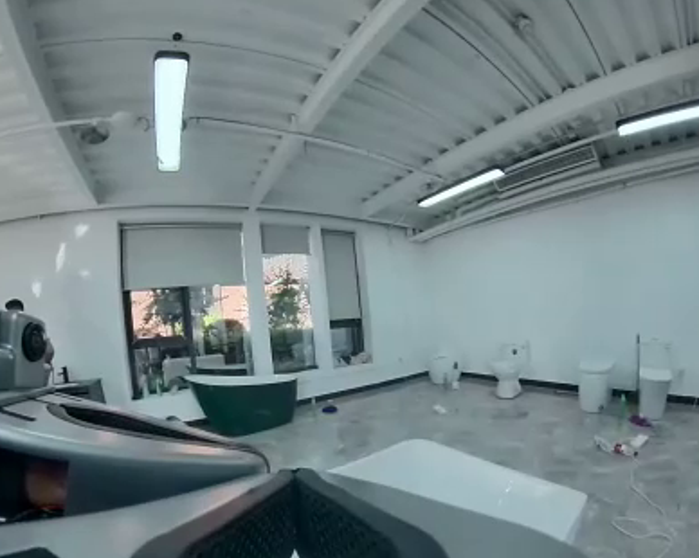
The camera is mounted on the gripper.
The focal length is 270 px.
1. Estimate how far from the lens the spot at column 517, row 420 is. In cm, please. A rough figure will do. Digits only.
244
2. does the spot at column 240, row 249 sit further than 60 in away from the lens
Yes.
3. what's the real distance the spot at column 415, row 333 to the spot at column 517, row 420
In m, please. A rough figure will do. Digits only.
2.49
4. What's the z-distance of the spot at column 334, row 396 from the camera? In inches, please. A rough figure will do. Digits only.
149
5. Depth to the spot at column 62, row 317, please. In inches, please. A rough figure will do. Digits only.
80
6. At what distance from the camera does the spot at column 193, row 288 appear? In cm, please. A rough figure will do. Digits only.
311
